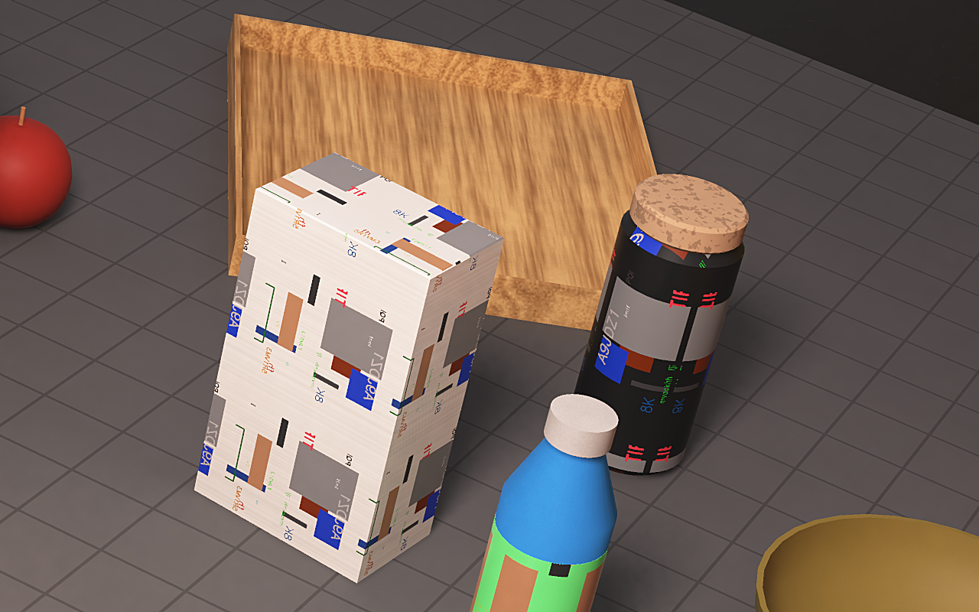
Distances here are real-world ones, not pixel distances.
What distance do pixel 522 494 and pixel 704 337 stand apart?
0.802ft

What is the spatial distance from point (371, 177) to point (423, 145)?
0.422m

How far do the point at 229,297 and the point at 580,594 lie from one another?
14.91 inches

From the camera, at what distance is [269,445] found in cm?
140.2

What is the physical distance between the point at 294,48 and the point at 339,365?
551 mm

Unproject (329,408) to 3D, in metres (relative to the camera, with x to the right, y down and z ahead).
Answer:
(-0.074, 0.048, 1.375)

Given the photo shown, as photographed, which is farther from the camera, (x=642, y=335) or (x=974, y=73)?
(x=974, y=73)

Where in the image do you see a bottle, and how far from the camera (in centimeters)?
(554, 516), 127.9 centimeters

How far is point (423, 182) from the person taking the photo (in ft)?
5.806

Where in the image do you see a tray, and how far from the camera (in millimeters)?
[447, 148], 1817 millimeters

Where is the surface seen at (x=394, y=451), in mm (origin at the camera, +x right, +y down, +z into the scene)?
(-44, 67, 1370)

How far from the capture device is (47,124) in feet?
5.693

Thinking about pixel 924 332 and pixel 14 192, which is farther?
pixel 924 332

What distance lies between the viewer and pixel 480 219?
1.744 m

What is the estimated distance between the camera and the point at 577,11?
205.4cm

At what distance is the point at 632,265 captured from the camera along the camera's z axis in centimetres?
148.5

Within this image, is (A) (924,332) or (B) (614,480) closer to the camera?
(B) (614,480)

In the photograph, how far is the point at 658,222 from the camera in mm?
1470

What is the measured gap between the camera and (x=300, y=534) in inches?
55.48
